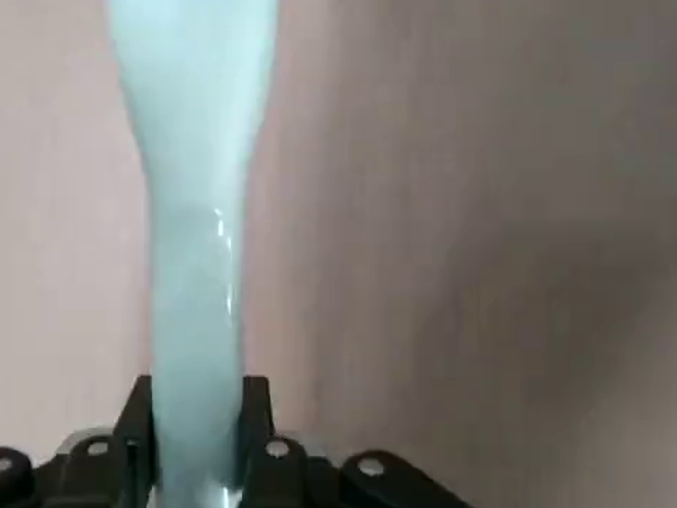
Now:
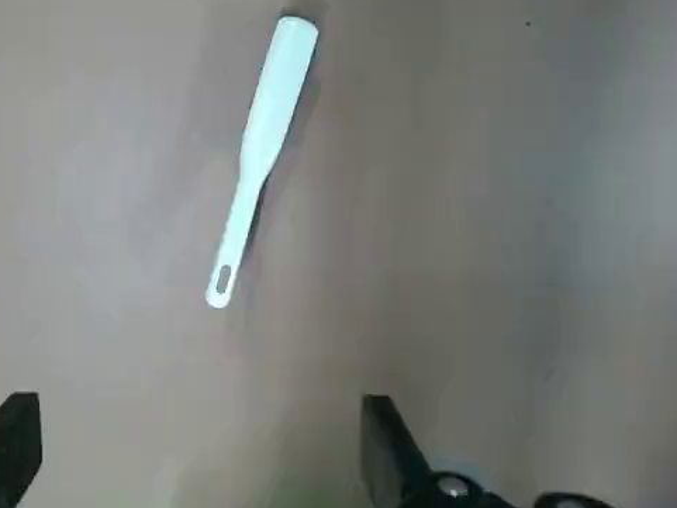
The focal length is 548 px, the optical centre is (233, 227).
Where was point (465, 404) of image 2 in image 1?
out of view
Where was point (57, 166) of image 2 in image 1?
out of view
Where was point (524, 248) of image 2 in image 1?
[527, 364]
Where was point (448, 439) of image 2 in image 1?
out of view
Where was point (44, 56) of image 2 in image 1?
out of view
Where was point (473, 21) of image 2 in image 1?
out of view
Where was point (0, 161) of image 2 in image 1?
out of view
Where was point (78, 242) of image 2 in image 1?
out of view
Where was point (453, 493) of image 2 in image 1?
on the gripper
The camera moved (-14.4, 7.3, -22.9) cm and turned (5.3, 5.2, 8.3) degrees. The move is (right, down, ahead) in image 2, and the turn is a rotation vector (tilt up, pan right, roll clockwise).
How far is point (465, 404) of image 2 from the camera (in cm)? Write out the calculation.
In image 1: out of view, so can't triangulate
Depth by eye: about 64.3 cm
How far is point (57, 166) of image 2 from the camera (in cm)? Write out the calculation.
In image 1: out of view, so can't triangulate
Depth by eye: about 57.1 cm
